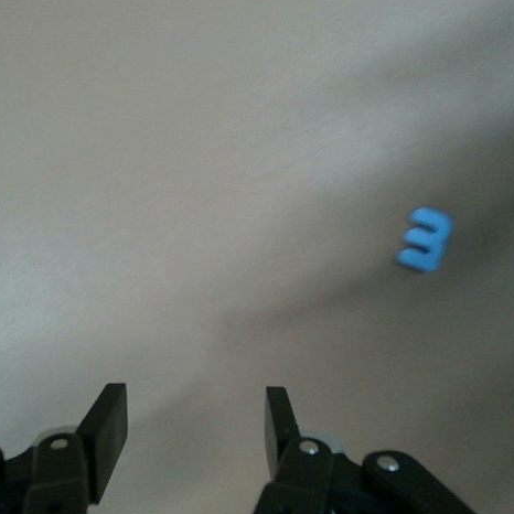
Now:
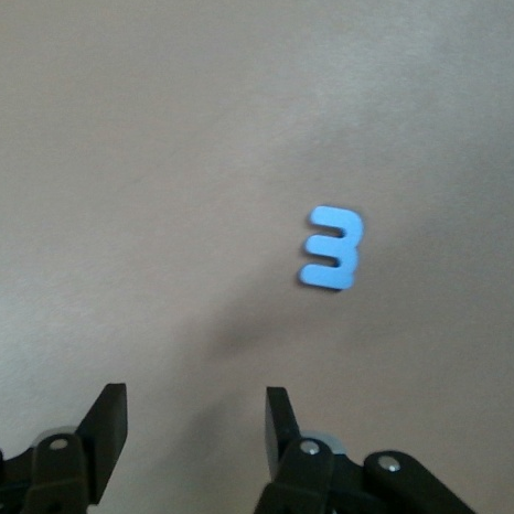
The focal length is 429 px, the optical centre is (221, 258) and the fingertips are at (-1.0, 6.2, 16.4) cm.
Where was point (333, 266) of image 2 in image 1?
[424, 253]
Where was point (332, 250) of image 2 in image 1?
[424, 242]
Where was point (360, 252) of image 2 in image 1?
[447, 243]
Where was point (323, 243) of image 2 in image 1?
[418, 236]
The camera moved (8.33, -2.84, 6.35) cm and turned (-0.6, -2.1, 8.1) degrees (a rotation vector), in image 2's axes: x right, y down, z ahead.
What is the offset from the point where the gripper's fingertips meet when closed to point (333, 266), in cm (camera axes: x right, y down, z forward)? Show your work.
Same point in image 1: (424, 253)
Lens distortion: small
With the camera's turn undone = (424, 253) rotated by (0.6, 2.1, -8.1) degrees = (441, 218)
Disparity in x = 441 - 333 = 108 px
Pixels from centre = 441 - 221 = 220 px
Depth = (focal length * move right - pixels from centre * move ahead) / disparity = (429 * 8.33 - 220 * 6.35) / 108 = (3573.57 - 1397) / 108 = 2176.57 / 108 = 20.2 cm
Right of the camera = (x - centre x) * depth / focal length = (333 - 221) * 20.2 / 429 = 5.3 cm
Down from the camera = (y - centre y) * depth / focal length = (266 - 258) * 20.2 / 429 = 0.4 cm
From the fingertips = (right, down, depth) - fingertips = (5.3, 0.4, 20.2) - (-1.0, 6.2, 16.4) = (6.3, -5.8, 3.8) cm
Between the fingers? no
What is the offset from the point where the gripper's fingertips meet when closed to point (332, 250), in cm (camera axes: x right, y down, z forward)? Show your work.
Same point in image 1: (424, 242)
Lens distortion: small
With the camera's turn undone = (424, 242) rotated by (0.6, 2.1, -8.1) degrees = (439, 207)
Disparity in x = 439 - 332 = 107 px
Pixels from centre = 439 - 221 = 218 px
Depth = (focal length * move right - pixels from centre * move ahead) / disparity = (429 * 8.33 - 218 * 6.35) / 107 = (3573.57 - 1384.3) / 107 = 2189.27 / 107 = 20.5 cm
Right of the camera = (x - centre x) * depth / focal length = (332 - 221) * 20.5 / 429 = 5.3 cm
Down from the camera = (y - centre y) * depth / focal length = (250 - 258) * 20.5 / 429 = -0.4 cm
From the fingertips = (right, down, depth) - fingertips = (5.3, -0.4, 20.5) - (-1.0, 6.2, 16.4) = (6.3, -6.6, 4.1) cm
Between the fingers? no
